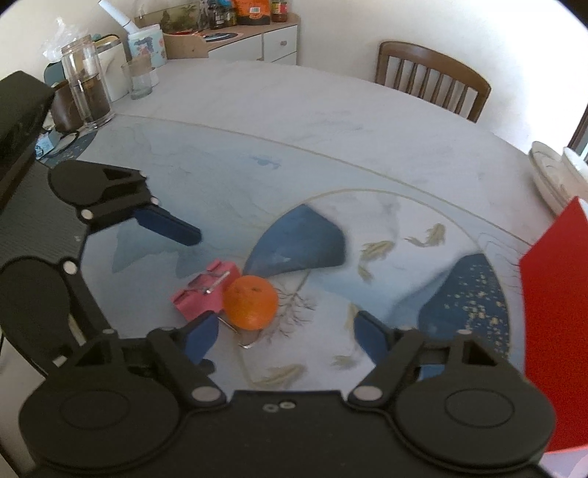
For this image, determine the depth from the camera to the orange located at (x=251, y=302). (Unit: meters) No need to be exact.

0.17 metres.

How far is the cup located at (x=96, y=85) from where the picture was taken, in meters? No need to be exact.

0.32 metres.

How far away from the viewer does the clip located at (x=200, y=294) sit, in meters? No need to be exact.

0.18 metres.

